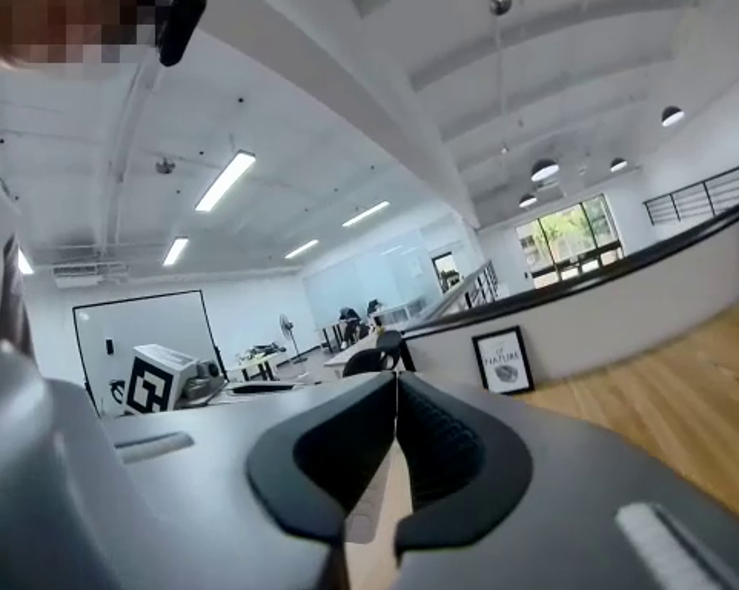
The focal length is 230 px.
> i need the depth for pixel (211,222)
It's about 441.4 centimetres away.
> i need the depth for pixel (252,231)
It's about 546.6 centimetres away.
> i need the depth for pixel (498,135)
It's about 370.0 centimetres away.
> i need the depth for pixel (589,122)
It's about 303.7 centimetres away.
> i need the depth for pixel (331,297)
It's about 632.3 centimetres away.
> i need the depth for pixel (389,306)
It's about 567.8 centimetres away.
